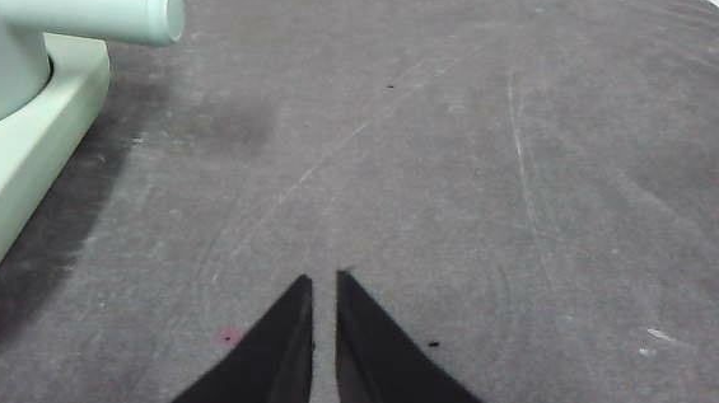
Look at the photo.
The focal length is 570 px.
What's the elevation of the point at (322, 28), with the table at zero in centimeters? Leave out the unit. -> 0.0
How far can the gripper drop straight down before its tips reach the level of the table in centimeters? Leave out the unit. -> 11.6
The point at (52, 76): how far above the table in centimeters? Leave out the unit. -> 5.7
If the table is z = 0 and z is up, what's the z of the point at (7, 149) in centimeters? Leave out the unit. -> 5.5
